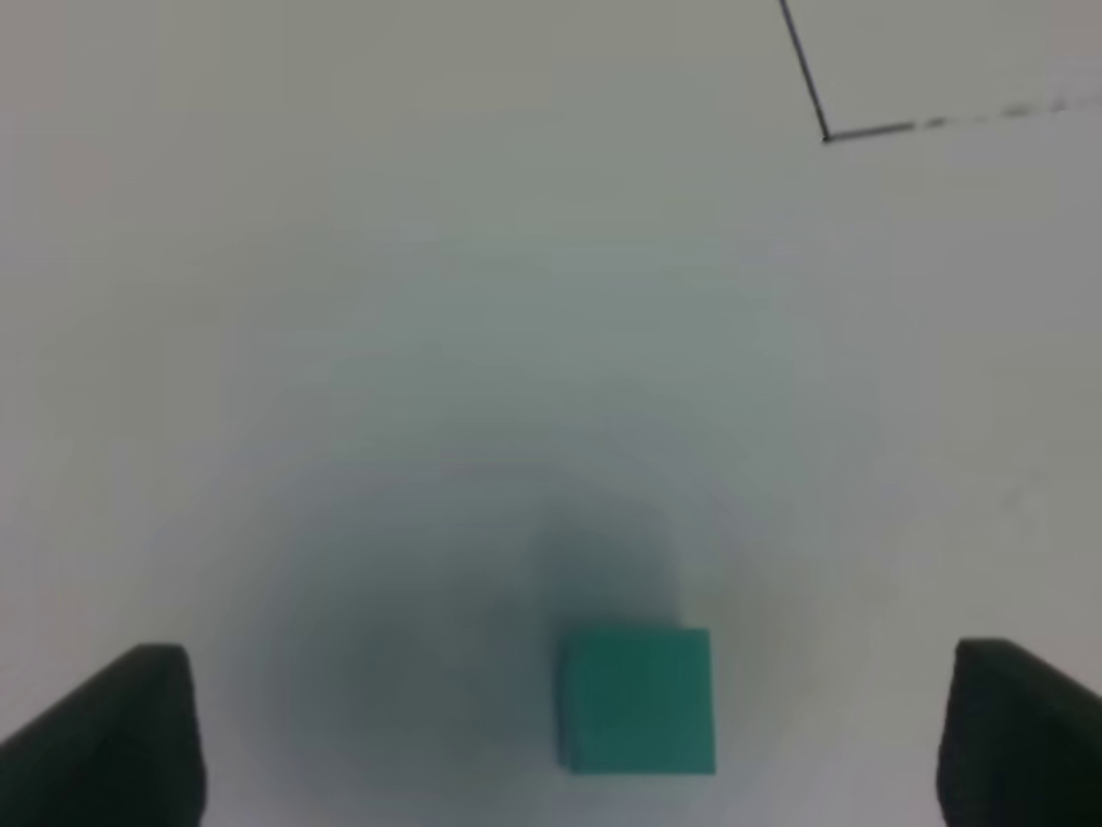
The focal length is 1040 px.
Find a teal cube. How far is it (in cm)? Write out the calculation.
Pixel: (632, 684)
Opposite edges: (637, 628), (637, 772)
Size in the image = 772 - 628 = 144 px
True size ≈ 3.8 cm
Distance from the camera = focal length × true size / size in the image = 1040 × 3.8 / 144 = 27.4 cm
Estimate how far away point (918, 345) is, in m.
0.37
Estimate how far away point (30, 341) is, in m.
0.35
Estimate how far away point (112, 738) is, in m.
0.10
